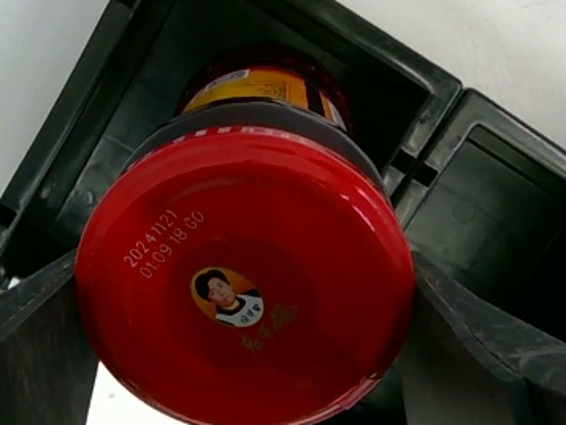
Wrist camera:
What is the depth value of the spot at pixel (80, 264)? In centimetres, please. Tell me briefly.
The depth of the spot at pixel (80, 264) is 11.8 centimetres.

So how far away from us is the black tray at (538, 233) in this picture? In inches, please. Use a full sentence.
The black tray at (538, 233) is at a depth of 12.2 inches.

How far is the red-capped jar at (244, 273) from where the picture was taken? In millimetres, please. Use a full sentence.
The distance from the camera to the red-capped jar at (244, 273) is 116 millimetres.

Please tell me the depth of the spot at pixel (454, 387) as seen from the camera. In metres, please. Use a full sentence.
The camera sees the spot at pixel (454, 387) at a depth of 0.098 metres.

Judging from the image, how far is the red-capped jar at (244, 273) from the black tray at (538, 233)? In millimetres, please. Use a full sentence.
Measured point to point, the red-capped jar at (244, 273) and the black tray at (538, 233) are 236 millimetres apart.

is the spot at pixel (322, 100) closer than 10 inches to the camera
Yes.

